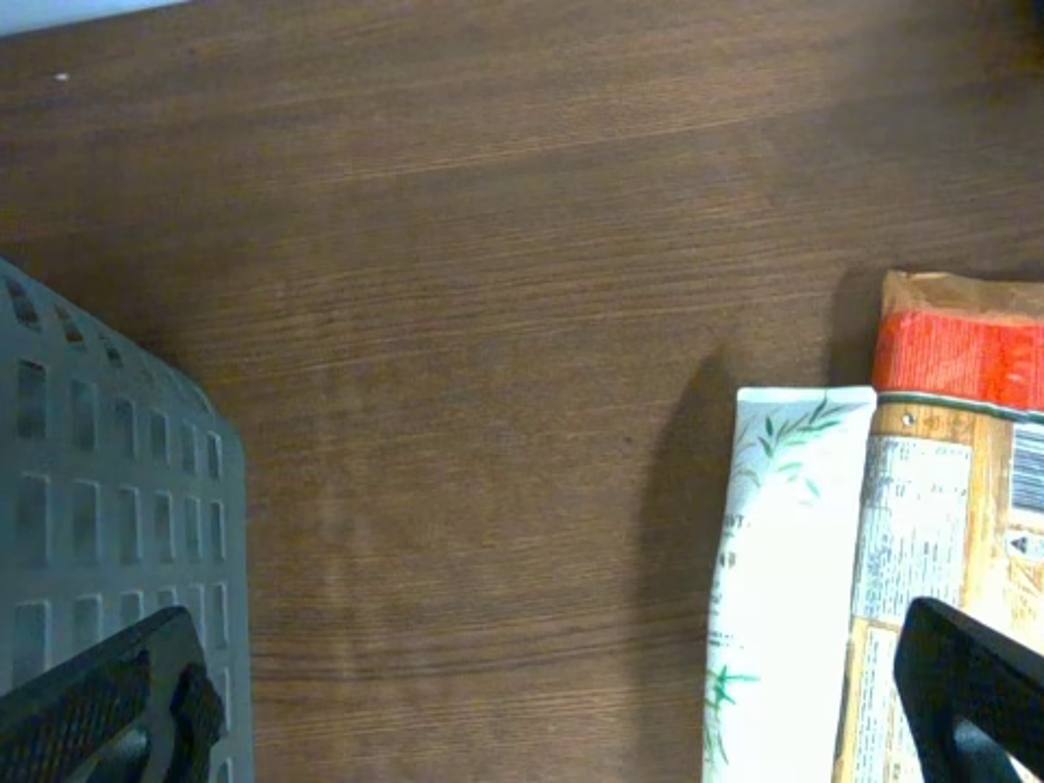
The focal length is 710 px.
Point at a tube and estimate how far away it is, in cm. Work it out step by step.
Position in the image: (781, 583)
Edge pixels: (713, 576), (849, 592)
Size in the image = √((849 − 713)² + (592 − 576)²) = 137 px
True size ≈ 5.7 cm
Distance from the camera = focal length × true size ÷ size in the image = 710 × 5.7 ÷ 137 = 29.5 cm
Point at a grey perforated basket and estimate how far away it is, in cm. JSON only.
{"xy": [53, 510], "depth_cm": 21.3}
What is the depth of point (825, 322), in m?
0.361
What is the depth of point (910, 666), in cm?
9.2
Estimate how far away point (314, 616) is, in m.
0.357
